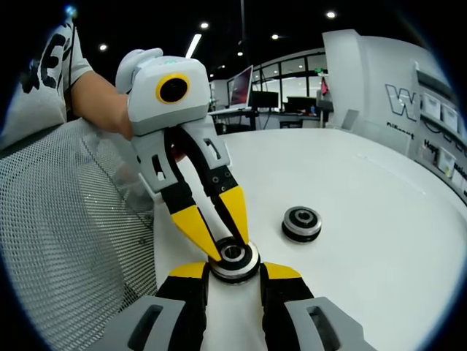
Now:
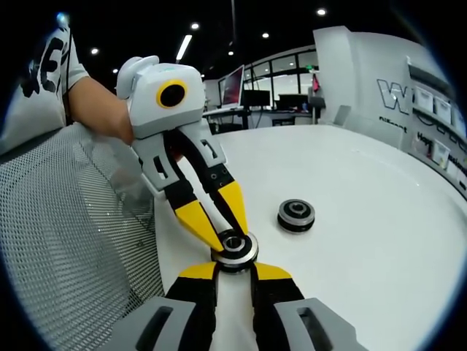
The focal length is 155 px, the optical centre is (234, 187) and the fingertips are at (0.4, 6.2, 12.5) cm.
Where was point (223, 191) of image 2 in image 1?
[225, 197]
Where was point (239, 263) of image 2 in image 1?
[238, 274]
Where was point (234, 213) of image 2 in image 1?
[235, 221]
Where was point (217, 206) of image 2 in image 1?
[218, 211]
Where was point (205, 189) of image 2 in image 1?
[206, 191]
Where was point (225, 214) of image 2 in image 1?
[225, 220]
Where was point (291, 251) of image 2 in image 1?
[296, 259]
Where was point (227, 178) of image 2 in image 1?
[230, 182]
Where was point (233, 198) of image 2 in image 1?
[235, 204]
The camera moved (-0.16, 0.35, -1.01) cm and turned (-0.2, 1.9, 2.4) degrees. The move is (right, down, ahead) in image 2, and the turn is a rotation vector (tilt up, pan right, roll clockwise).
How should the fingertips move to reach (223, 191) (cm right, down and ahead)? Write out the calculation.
Match in image 1: (225, 197)
Lens distortion: small
Without the rotation = (225, 197) rotated by (0.2, -1.9, -2.4) degrees = (220, 197)
Parallax in y = 197 − 191 = 6 px, too small to triangulate
Depth by eye ≈ 13.5 cm
Right of the camera = (x − centre x) × depth / focal length = (223 − 234) × 13.5 / 155 = -1.0 cm
Down from the camera = (y − centre y) × depth / focal length = (191 − 187) × 13.5 / 155 = 0.3 cm
From the fingertips = (right, down, depth) − fingertips = (-1.0, 0.3, 13.5) − (0.4, 6.2, 12.5) = (-1.4, -5.9, 1.0) cm
Would closing now pinch that exact spot? no
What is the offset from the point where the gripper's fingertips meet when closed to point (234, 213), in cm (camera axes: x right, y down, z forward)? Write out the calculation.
Match in image 1: (235, 221)
Lens distortion: small
Without the rotation = (235, 221) rotated by (0.2, -1.9, -2.4) degrees = (231, 220)
Parallax in y = 220 − 213 = 7 px, too small to triangulate
Depth by eye ≈ 13.3 cm
Right of the camera = (x − centre x) × depth / focal length = (234 − 234) × 13.3 / 155 = 0.0 cm
Down from the camera = (y − centre y) × depth / focal length = (213 − 187) × 13.3 / 155 = 2.2 cm
From the fingertips = (right, down, depth) − fingertips = (0.0, 2.2, 13.3) − (0.4, 6.2, 12.5) = (-0.4, -4.0, 0.8) cm
Would closing now pinch that exact spot? no
